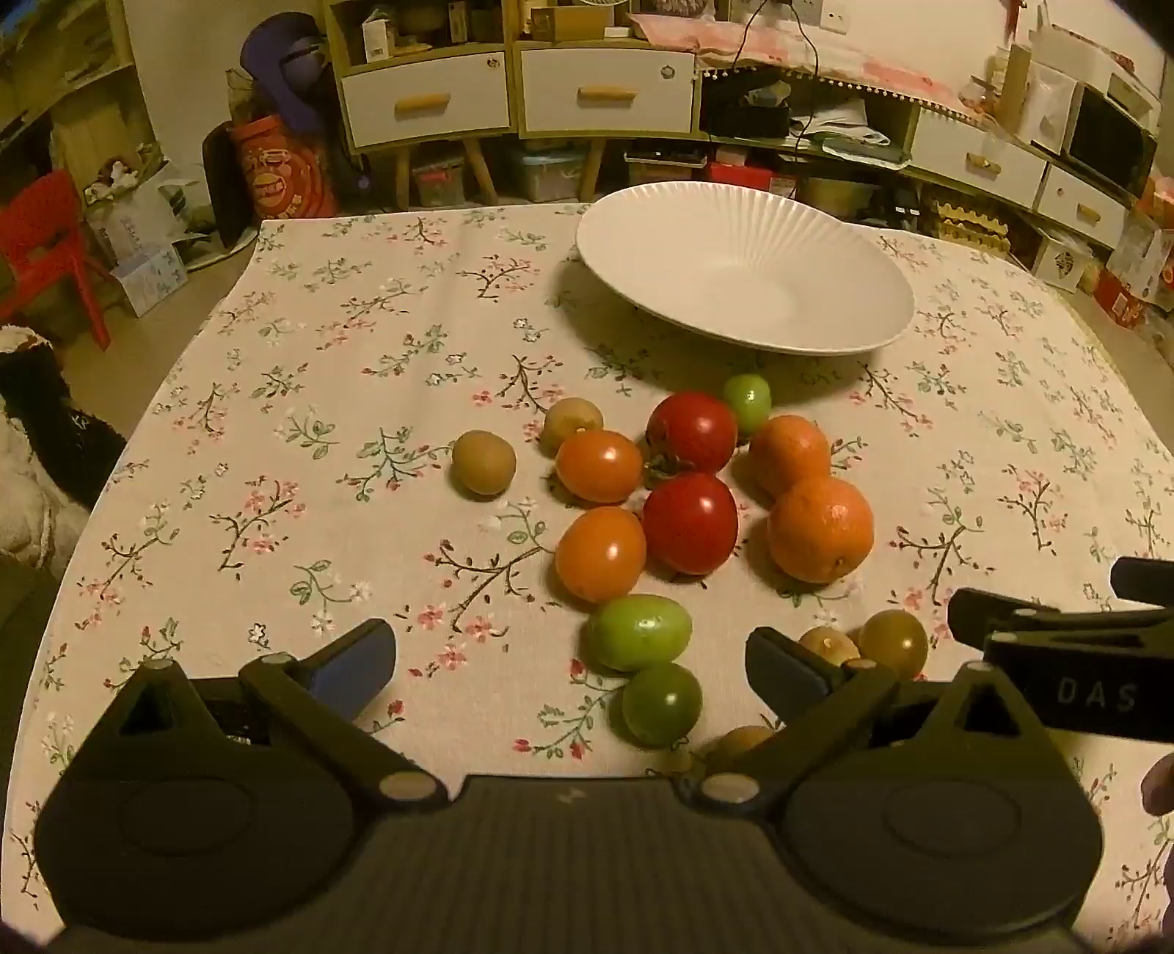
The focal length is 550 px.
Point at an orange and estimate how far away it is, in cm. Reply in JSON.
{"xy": [821, 525], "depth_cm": 18.4}
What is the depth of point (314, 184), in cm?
110.0
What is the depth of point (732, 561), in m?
0.21
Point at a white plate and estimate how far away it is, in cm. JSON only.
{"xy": [748, 266], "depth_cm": 33.6}
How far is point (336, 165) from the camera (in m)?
1.12
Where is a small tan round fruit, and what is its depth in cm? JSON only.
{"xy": [483, 459], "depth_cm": 22.3}
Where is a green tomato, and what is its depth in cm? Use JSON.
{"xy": [637, 630], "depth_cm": 17.5}
